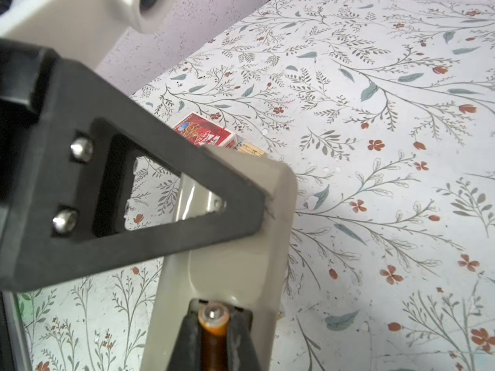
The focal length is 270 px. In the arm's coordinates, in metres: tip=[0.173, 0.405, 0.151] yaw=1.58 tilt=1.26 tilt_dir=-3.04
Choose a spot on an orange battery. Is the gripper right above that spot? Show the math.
Orange battery: at (213, 313)
Where the gripper would land: (211, 330)
Error right in the picture ~ 0.003 m
Error up in the picture ~ 0.003 m
Picture right, in the arm's axes = (cos(yaw), sin(yaw)) = (cos(1.58), sin(1.58)) = (-0.009, 1.000)
Picture up, in the arm's axes = (-sin(yaw), cos(yaw)) = (-1.000, -0.009)
Move = error right * picture right + error up * picture up = 0.003 * (-0.009, 1.000) + 0.003 * (-1.000, -0.009) = (-0.003, 0.003) m
New position = tip + move = (0.173, 0.405) + (-0.003, 0.003) = (0.170, 0.408) m
Length of the move = sqrt((-0.003)**2 + 0.003**2) = 0.004 m
Lined up (within 0.02 m)? 0.004 < 0.02, so yes
